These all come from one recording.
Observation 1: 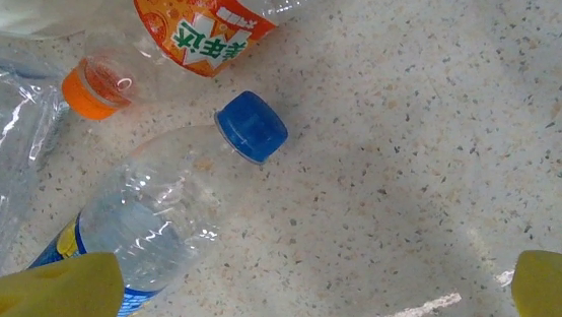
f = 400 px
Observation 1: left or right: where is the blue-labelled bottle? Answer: Left.
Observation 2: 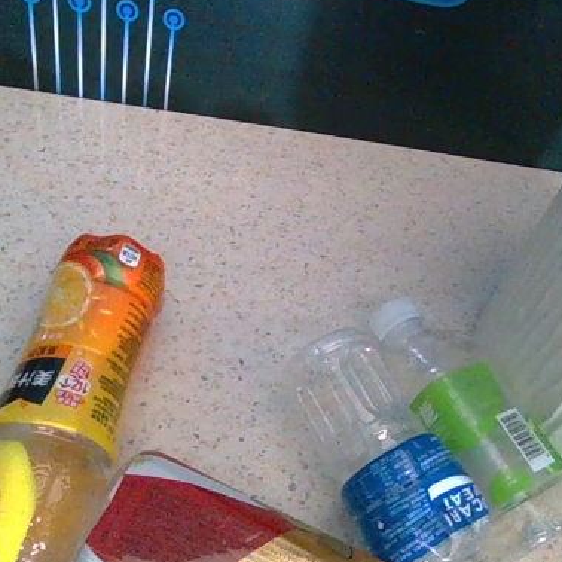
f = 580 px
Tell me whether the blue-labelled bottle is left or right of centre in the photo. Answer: Right.
